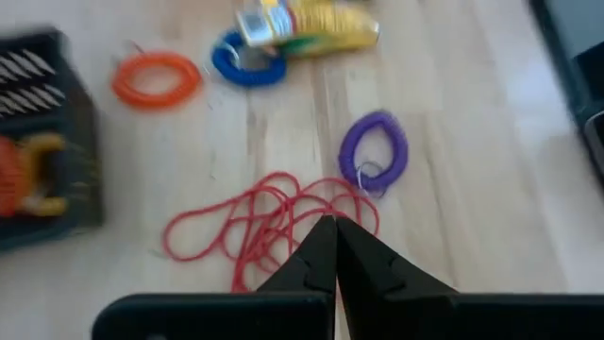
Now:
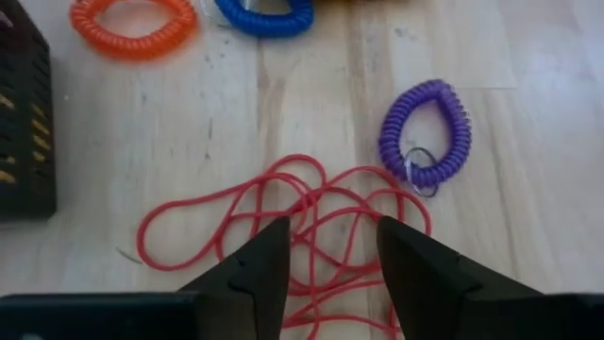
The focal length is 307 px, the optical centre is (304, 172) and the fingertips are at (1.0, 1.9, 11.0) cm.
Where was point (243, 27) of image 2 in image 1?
[235, 81]
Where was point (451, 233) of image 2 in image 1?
[397, 225]
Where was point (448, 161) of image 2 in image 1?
[392, 170]
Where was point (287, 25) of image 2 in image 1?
[267, 78]
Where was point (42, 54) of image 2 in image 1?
[91, 111]
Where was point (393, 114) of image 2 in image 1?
[349, 137]
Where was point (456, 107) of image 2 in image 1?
[397, 129]
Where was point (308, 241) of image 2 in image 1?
[287, 234]
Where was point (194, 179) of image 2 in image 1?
[202, 194]
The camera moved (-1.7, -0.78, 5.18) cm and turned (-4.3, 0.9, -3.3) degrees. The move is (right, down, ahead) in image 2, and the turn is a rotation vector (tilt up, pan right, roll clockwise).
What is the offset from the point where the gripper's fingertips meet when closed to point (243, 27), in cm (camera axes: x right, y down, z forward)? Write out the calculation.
Match in image 1: (235, 81)
Lens distortion: small
Corrected for the turn = (235, 81) rotated by (4.3, -0.9, 3.3) degrees = (234, 51)
Shift in y = 51 - 27 = 24 px
Pixels from centre = 51 - 172 = -121 px
Depth = (focal length × move down - pixels from centre × move ahead) / shift = (307 × (-0.78) - (-121) × 5.18) / 24 = (-239.46 - (-626.78)) / 24 = 387.32 / 24 = 16.1 cm
Right of the camera = (x - centre x) × depth / focal length = (243 - 304) × 16.1 / 307 = -3.2 cm
Down from the camera = (y - centre y) × depth / focal length = (27 - 172) × 16.1 / 307 = -7.6 cm
Offset = (right, down, depth) - fingertips = (-3.2, -7.6, 16.1) - (1.0, 1.9, 11.0) = (-4.2, -9.5, 5.1) cm
Between the fingers? no
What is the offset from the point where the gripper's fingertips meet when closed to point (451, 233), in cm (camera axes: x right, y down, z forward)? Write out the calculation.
Match in image 1: (397, 225)
Lens distortion: small
Corrected for the turn = (397, 225) rotated by (4.3, -0.9, 3.3) degrees = (388, 206)
Shift in x = 388 - 451 = -63 px
Pixels from centre = 388 - 304 = 84 px
Depth = (focal length × move right - pixels from centre × move ahead) / shift = (307 × (-1.7) - 84 × 5.18) / (-63) = (-521.9 - 435.12) / (-63) = -957.02 / (-63) = 15.2 cm
Right of the camera = (x - centre x) × depth / focal length = (451 - 304) × 15.2 / 307 = 7.3 cm
Down from the camera = (y - centre y) × depth / focal length = (233 - 172) × 15.2 / 307 = 3.0 cm
Offset = (right, down, depth) - fingertips = (7.3, 3.0, 15.2) - (1.0, 1.9, 11.0) = (6.3, 1.1, 4.2) cm
Between the fingers? no
